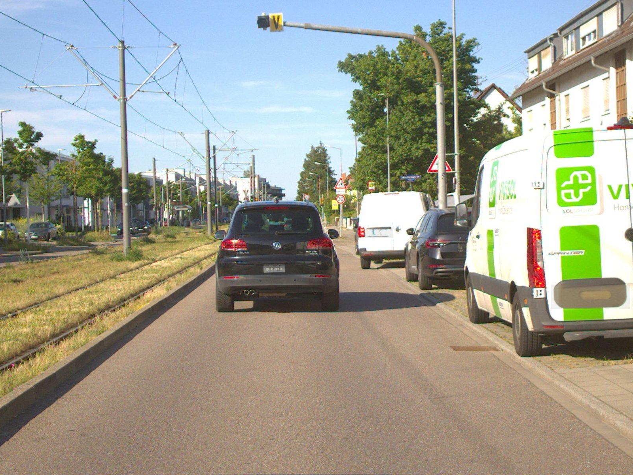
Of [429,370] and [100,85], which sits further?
[100,85]

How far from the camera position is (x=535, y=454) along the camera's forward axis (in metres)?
8.68

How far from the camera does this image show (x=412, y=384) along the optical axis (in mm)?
11997

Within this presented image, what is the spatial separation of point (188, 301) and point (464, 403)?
41.5 feet

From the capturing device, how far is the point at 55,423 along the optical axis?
9729 mm

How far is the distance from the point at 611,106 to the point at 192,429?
43.8 metres

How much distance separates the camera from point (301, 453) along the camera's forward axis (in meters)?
8.68

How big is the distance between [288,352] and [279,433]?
17.1 feet

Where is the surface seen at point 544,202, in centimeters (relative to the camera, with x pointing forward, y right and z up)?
(1290, 217, 33)

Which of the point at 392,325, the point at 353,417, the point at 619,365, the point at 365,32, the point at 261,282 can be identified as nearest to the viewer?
the point at 353,417

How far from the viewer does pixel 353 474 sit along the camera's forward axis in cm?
803

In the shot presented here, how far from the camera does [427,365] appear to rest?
13.4 m

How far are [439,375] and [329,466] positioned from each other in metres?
4.51

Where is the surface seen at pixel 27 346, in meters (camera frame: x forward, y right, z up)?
(15.41, -3.28, -1.24)

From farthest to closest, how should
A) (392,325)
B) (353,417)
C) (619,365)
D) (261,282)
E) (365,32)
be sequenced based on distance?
(365,32), (261,282), (392,325), (619,365), (353,417)

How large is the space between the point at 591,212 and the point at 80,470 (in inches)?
252

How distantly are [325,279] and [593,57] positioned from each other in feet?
116

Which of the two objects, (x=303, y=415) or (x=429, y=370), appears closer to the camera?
(x=303, y=415)

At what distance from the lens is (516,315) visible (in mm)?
14975

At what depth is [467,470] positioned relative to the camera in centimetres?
815

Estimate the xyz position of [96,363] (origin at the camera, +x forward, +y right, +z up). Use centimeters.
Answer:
(1327, -215, -122)

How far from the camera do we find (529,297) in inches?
531
